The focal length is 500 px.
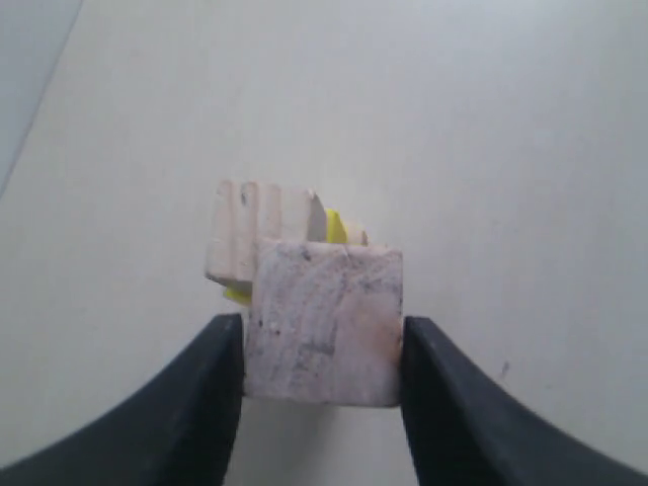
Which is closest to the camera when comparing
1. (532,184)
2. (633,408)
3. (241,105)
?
(633,408)

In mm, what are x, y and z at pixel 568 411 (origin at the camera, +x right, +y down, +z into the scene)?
(181, 140, 370)

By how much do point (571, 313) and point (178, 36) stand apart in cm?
44.3

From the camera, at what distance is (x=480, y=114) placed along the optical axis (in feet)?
1.451

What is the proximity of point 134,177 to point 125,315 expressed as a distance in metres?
0.129

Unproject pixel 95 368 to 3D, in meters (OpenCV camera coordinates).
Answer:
(-0.194, 0.127, 0.432)

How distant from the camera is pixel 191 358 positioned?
9.7 centimetres

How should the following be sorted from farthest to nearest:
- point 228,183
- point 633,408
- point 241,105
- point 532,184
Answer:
1. point 241,105
2. point 532,184
3. point 633,408
4. point 228,183

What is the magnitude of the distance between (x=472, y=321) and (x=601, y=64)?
25.3 centimetres

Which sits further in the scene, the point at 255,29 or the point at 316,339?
the point at 255,29

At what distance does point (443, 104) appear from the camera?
45.0 cm

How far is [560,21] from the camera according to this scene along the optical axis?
0.455 metres

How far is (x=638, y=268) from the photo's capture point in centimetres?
38.9

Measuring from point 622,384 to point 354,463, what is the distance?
386 millimetres

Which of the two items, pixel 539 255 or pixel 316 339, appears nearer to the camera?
pixel 316 339

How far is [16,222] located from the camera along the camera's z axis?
482 millimetres

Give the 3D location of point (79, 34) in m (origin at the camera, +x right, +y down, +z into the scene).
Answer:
(-0.255, -0.195, 0.529)

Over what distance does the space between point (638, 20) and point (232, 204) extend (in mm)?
431

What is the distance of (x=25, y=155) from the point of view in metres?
0.500

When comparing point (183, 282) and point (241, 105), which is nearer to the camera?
point (183, 282)

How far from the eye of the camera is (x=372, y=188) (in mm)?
439

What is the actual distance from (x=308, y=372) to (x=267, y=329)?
29 millimetres

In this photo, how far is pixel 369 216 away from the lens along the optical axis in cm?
43.2
